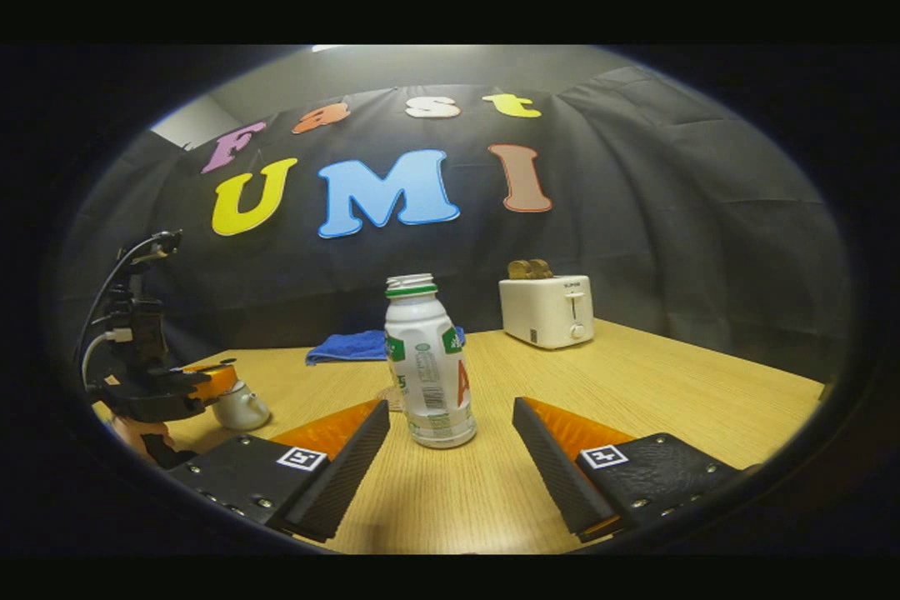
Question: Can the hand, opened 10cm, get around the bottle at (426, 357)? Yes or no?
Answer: Yes

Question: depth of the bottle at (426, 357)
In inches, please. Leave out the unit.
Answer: 7.5

